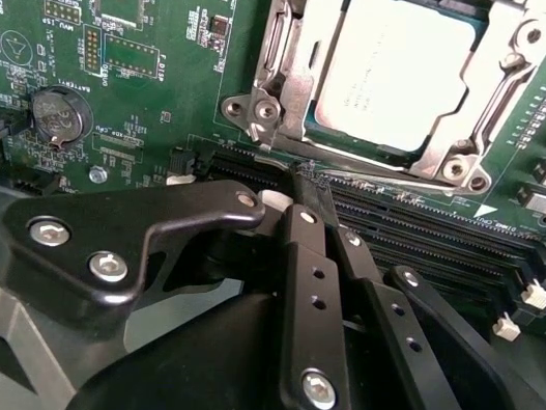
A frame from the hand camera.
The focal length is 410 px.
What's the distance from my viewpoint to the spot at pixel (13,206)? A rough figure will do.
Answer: Looks like 7 centimetres.
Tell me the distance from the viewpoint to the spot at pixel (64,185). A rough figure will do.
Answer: Depth: 18 centimetres.
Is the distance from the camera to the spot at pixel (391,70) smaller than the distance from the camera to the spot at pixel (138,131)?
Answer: Yes.
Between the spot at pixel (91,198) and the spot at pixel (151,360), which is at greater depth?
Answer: Probably the spot at pixel (91,198).
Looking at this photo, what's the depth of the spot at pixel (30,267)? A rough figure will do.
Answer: Approximately 7 centimetres.
